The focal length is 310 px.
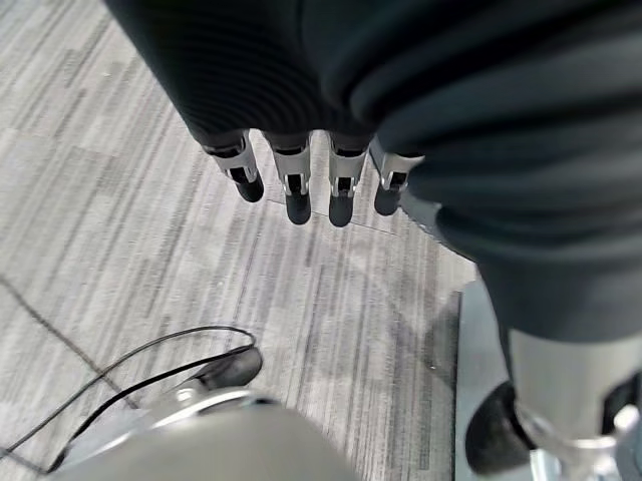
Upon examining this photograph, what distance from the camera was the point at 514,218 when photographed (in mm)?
64

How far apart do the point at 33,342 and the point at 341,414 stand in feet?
1.584

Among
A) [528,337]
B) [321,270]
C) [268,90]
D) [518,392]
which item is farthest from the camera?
[321,270]

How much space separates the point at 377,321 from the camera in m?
0.604

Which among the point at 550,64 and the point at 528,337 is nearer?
the point at 550,64

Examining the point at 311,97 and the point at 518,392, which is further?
the point at 518,392

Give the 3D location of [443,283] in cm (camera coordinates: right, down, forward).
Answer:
(24.7, 5.1, 67.0)

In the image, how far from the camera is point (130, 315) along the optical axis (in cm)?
50.0

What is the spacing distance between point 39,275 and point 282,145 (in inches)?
22.84

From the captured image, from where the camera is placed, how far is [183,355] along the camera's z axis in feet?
1.647

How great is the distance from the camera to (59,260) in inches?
19.55

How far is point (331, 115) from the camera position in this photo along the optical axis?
0.232 ft

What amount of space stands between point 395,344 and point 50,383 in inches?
21.61

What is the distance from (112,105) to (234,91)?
2.333 ft

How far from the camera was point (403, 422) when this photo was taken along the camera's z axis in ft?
1.827

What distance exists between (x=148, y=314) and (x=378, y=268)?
42.2 cm

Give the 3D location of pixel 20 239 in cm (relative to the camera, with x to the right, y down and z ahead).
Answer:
(-48.5, -3.1, 48.9)

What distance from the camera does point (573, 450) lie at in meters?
0.148

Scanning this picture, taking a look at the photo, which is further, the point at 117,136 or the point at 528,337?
the point at 117,136

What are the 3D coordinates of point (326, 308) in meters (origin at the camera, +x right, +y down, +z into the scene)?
(-0.004, 0.092, 0.587)

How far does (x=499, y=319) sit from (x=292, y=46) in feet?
0.273

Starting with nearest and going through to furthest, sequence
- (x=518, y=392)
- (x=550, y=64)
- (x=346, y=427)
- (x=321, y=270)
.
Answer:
(x=550, y=64) → (x=518, y=392) → (x=346, y=427) → (x=321, y=270)

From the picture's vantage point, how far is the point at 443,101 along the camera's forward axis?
4.8cm
